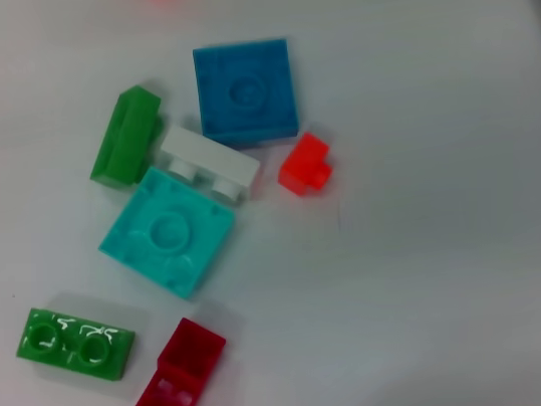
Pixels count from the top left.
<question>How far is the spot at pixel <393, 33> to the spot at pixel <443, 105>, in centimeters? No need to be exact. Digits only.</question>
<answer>3</answer>
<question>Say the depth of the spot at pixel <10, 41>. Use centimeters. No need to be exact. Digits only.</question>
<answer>22</answer>
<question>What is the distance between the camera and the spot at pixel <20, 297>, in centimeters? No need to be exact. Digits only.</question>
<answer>19</answer>
